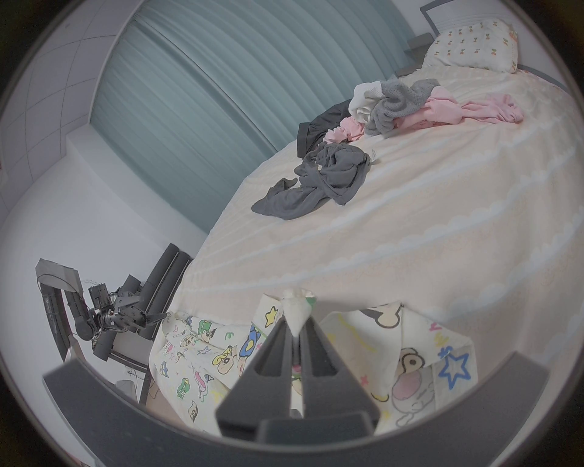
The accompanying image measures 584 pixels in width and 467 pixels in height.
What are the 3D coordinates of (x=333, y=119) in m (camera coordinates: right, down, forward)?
(0.142, -0.390, 0.454)

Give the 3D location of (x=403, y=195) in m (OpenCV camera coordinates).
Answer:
(0.145, -0.049, 0.175)

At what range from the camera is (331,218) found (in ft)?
0.82

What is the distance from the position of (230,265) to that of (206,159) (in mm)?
1607

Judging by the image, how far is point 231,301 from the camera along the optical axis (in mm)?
277

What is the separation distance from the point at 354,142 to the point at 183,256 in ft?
7.38

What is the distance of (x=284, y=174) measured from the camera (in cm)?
57.5

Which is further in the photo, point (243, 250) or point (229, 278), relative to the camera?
point (243, 250)

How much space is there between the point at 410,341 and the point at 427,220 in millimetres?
128

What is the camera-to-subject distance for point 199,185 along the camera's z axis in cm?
171.6

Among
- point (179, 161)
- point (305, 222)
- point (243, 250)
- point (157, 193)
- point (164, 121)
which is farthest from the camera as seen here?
point (157, 193)

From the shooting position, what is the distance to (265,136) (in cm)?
128.4

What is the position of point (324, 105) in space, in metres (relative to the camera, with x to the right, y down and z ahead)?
(0.273, -1.061, 1.070)

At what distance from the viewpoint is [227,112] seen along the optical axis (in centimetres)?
114.4

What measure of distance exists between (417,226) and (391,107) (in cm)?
25.8

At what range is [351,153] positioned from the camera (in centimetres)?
24.0

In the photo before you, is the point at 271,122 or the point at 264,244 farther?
the point at 271,122

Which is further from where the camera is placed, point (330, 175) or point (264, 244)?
point (264, 244)

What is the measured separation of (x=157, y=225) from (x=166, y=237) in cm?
21.3

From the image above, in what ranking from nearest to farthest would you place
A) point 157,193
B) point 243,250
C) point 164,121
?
point 243,250 → point 164,121 → point 157,193

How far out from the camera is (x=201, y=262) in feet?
1.99

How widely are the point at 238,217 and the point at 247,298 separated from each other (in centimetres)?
43.8

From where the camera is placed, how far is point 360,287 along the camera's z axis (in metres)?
0.15
